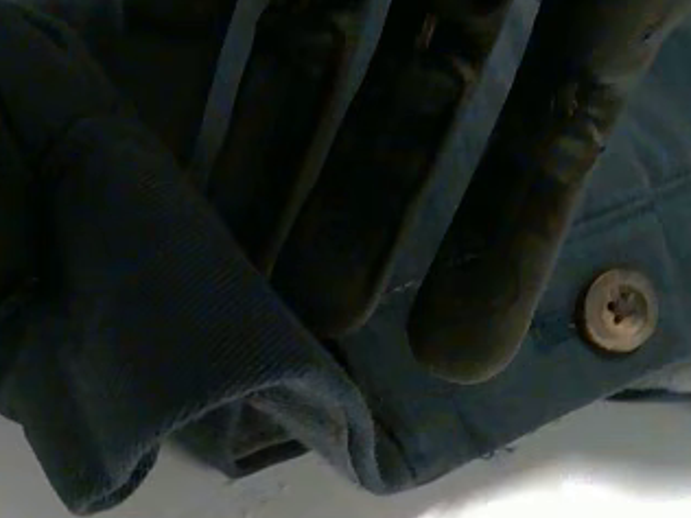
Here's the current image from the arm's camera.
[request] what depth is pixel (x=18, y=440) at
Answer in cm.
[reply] 14.2cm
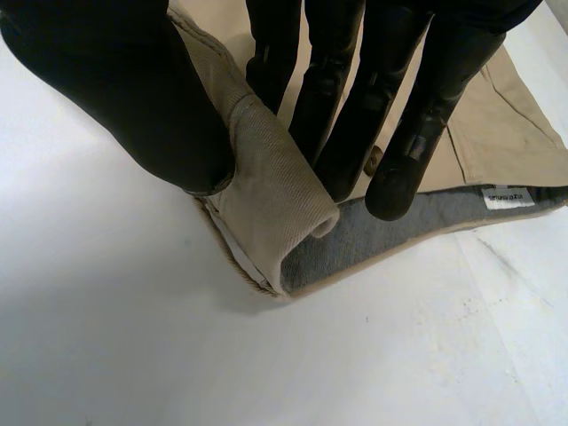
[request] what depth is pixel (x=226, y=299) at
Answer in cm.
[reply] 15.3cm
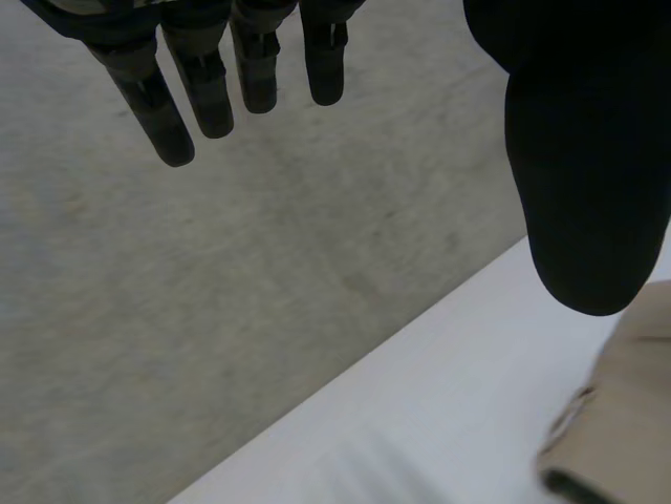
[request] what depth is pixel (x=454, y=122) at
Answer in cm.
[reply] 71.3cm
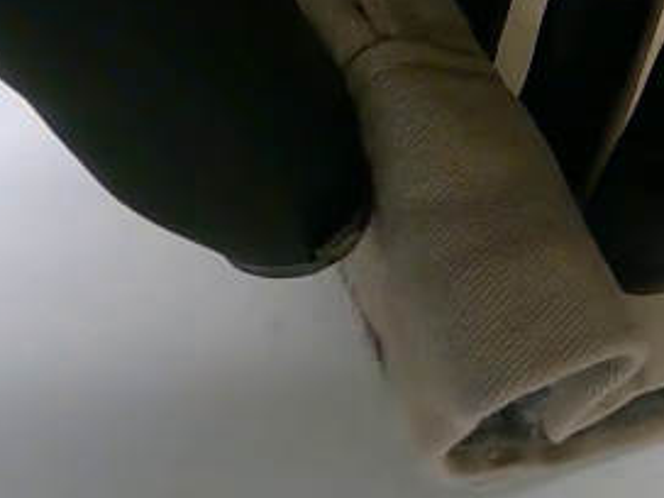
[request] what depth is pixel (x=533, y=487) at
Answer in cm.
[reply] 19.2cm
